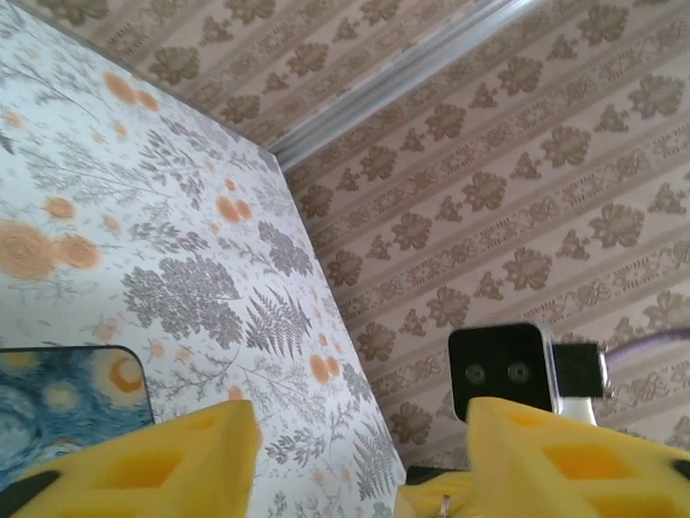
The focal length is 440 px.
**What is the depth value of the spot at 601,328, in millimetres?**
About 612 mm

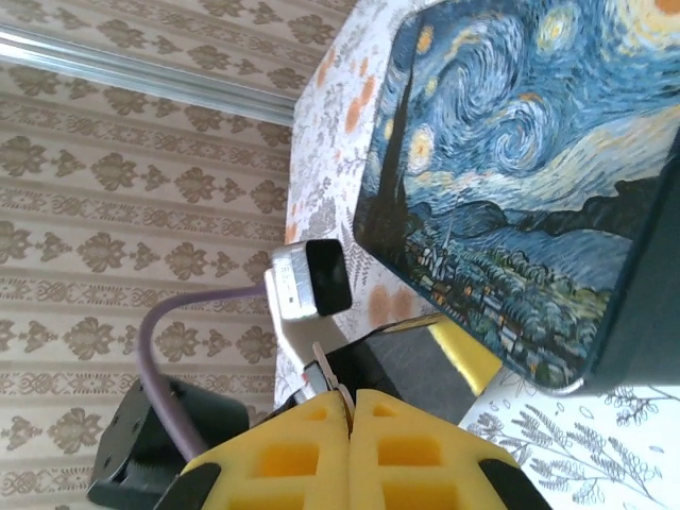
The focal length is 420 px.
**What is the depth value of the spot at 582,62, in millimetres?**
About 119 mm

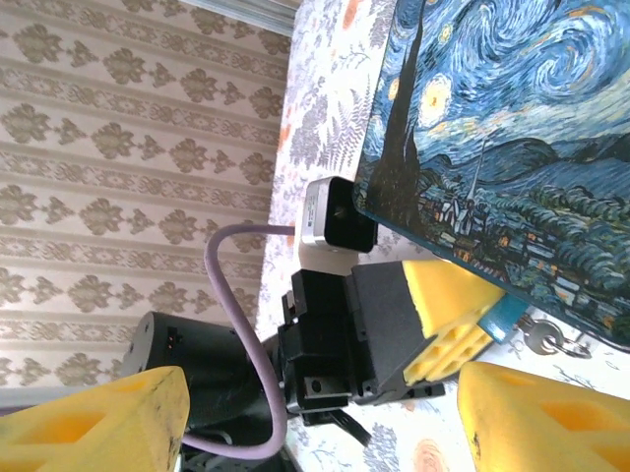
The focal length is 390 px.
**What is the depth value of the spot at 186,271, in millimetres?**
About 756 mm

